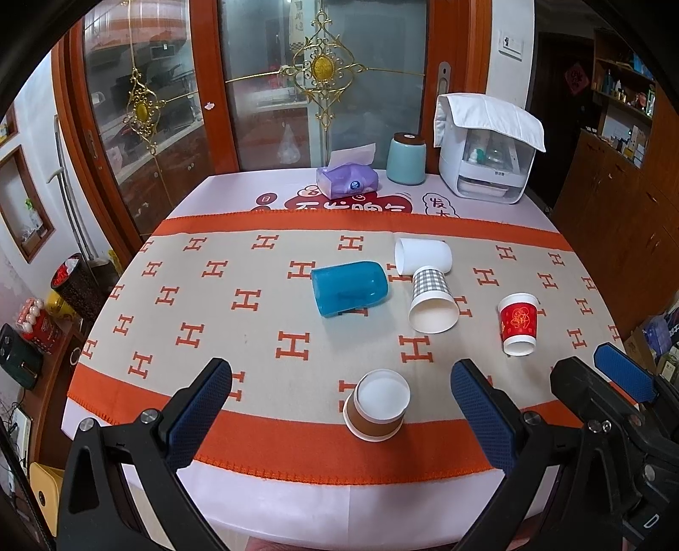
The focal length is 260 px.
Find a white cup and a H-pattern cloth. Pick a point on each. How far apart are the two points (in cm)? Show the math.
White cup: at (422, 255), depth: about 40.6 cm
H-pattern cloth: at (255, 322), depth: about 38.3 cm
Offset across the image: about 28.4 cm
Depth offset = 40.6 - 38.3 = 2.3 cm
Straight-line distance = sqrt(offset across the image^2 + depth offset^2) = sqrt(28.4^2 + 2.3^2) = 28.5 cm
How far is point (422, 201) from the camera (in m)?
0.620
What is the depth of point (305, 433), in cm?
27.6
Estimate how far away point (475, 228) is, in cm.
54.6
